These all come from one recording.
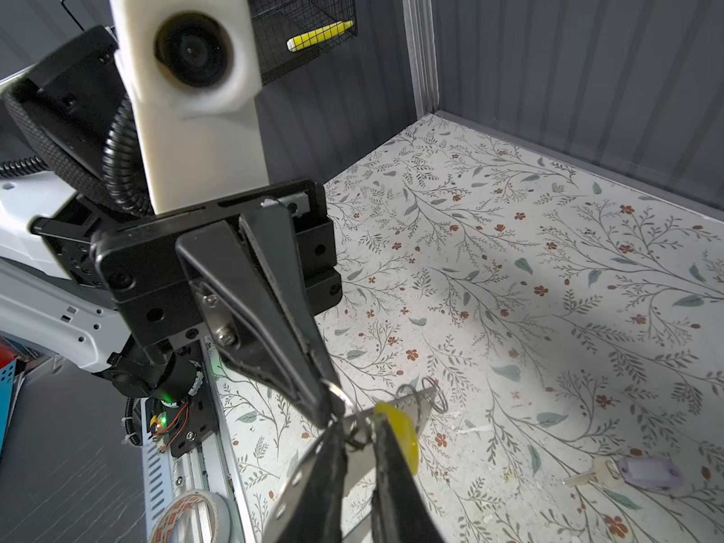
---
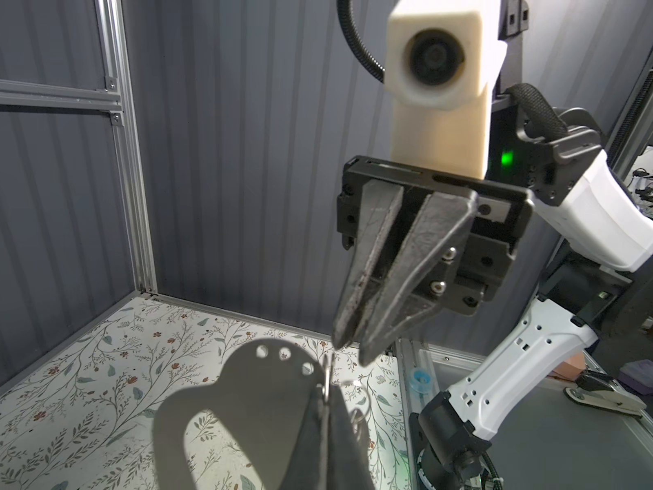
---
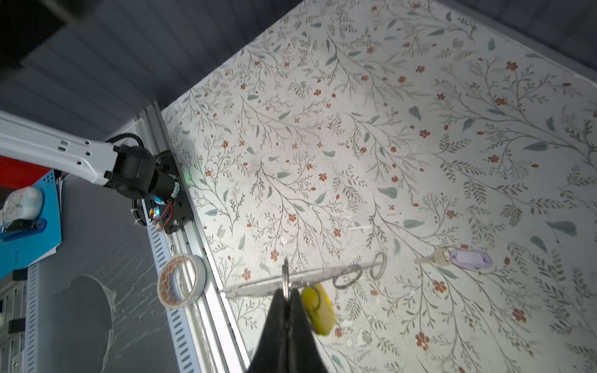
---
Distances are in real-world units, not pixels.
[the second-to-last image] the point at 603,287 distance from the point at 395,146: 34 centimeters
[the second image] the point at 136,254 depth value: 75 centimeters
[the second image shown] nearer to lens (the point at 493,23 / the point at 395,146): the point at 493,23
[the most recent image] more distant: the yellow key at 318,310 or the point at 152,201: the point at 152,201
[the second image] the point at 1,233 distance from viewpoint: 46 centimeters
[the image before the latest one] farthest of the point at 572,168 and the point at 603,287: the point at 603,287
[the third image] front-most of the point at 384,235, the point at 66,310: the point at 384,235
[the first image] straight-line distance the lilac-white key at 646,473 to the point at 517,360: 14 centimeters
